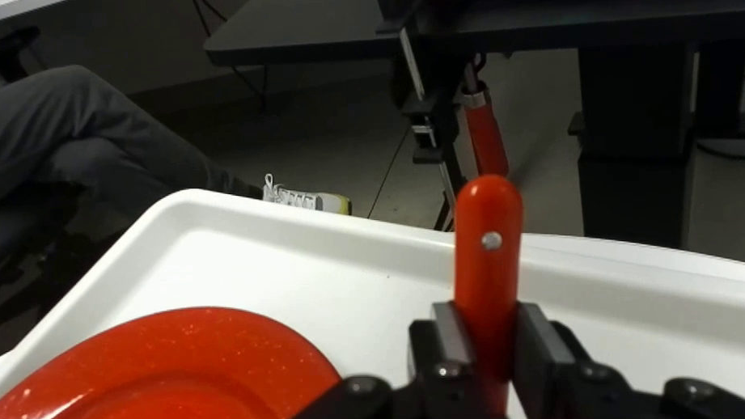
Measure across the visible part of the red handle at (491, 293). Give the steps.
Real size ≈ 1.6 cm
Opposite edges: (455, 293), (516, 294)
Size in the image = √((516 - 455)² + (294 - 293)²) = 61 px
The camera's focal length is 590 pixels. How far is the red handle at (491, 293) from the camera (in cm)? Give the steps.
Distance = focal length × real size / size in the image = 590 × 1.6 / 61 = 15.5 cm
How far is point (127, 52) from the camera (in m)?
2.022
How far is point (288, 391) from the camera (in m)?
0.282
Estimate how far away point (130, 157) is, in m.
1.050
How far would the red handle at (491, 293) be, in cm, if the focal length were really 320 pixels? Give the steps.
Distance = focal length × real size / size in the image = 320 × 1.6 / 61 = 8.4 cm
